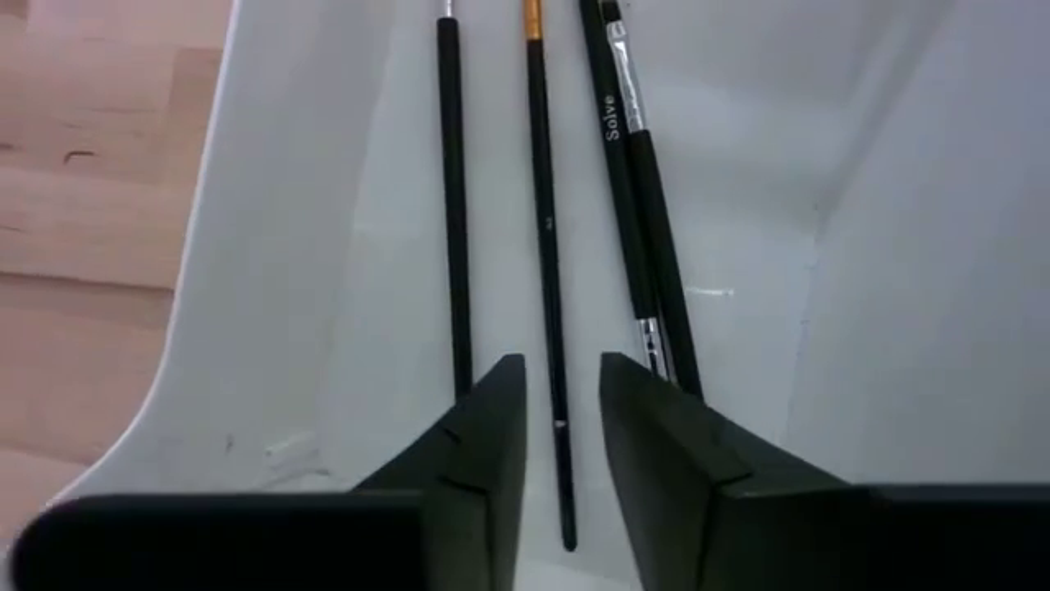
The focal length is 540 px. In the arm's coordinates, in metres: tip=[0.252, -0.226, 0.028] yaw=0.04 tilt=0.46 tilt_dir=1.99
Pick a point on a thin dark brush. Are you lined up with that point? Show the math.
Thin dark brush: at (545, 247)
Going straight down, the gripper lands at: (585, 373)
Gap right in the picture ≈ -0.011 m
Gap up in the picture ≈ 0.033 m
Picture right, in the arm's axes = (cos(yaw), sin(yaw)) = (cos(0.04), sin(0.04)) = (0.999, 0.040)
Picture up, in the arm's axes = (-sin(yaw), cos(yaw)) = (-0.040, 0.999)
Move = gap right × picture right + gap up × picture up = -0.011 × (0.999, 0.040) + 0.033 × (-0.040, 0.999) = (-0.012, 0.033) m
Target = tip + move = (0.252, -0.226) + (-0.012, 0.033) = (0.240, -0.193) m
Length of the move = √((-0.012)² + 0.033²) = 0.035 m
Lined up (within 0.02 m)? 0.035 ≥ 0.02, so no
